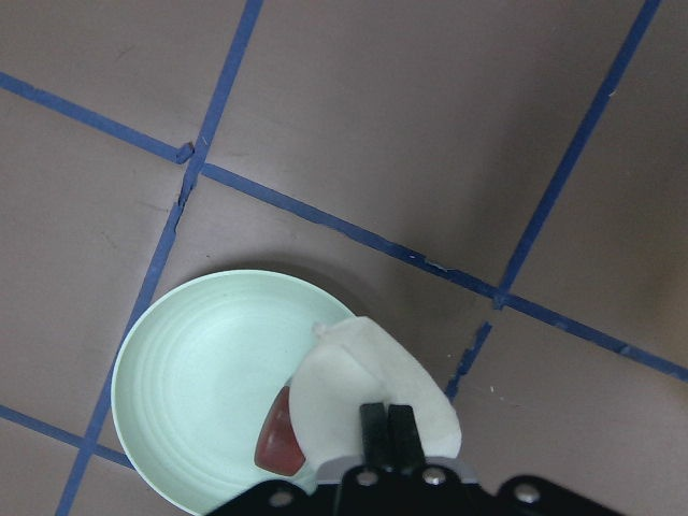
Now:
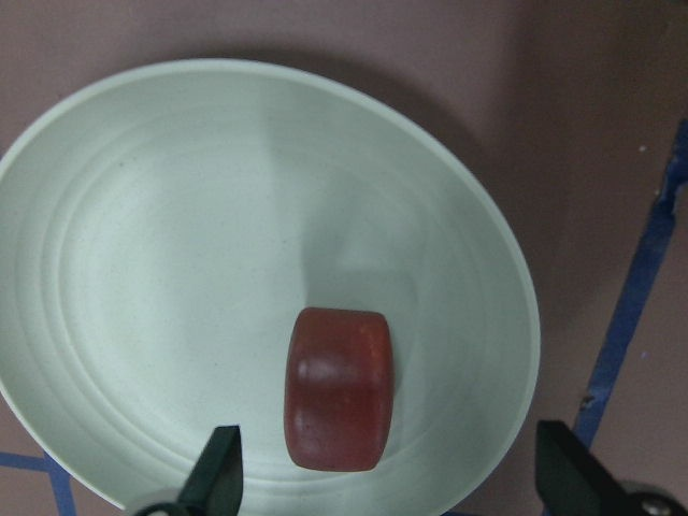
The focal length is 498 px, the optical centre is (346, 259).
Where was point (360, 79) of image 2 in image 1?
[343, 293]
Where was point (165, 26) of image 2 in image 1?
[269, 247]
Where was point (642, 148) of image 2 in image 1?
[449, 355]
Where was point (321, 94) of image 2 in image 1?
[330, 301]
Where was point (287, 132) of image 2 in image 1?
[307, 306]
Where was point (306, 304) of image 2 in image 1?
[286, 384]
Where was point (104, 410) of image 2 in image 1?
[152, 414]
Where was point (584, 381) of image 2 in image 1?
hidden
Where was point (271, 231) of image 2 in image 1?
[281, 344]
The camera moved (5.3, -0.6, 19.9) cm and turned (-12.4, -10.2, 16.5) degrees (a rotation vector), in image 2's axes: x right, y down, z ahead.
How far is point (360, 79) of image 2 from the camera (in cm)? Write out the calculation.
Same point in image 1: (343, 293)
Lens distortion: small
With the camera's turn undone = (343, 293) rotated by (12.4, 10.2, -16.5) degrees = (426, 172)
Disparity in y = 172 - 79 = 93 px
Pixels from centre = 172 - 259 = -87 px
Depth = (focal length · move down - pixels from centre · move ahead) / disparity = (498 · (-0.6) - (-87) · 19.9) / 93 = (-298.8 - (-1731.3)) / 93 = 1432.5 / 93 = 15.4 cm
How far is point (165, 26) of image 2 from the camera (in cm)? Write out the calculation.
Same point in image 1: (269, 247)
Lens distortion: small
With the camera's turn undone = (269, 247) rotated by (12.4, 10.2, -16.5) degrees = (341, 149)
Disparity in x = 341 - 165 = 176 px
Pixels from centre = 341 - 346 = -5 px
Depth = (focal length · move right - pixels from centre · move ahead) / disparity = (498 · 5.3 - (-5) · 19.9) / 176 = (2639.4 - (-99.5)) / 176 = 2738.9 / 176 = 15.6 cm
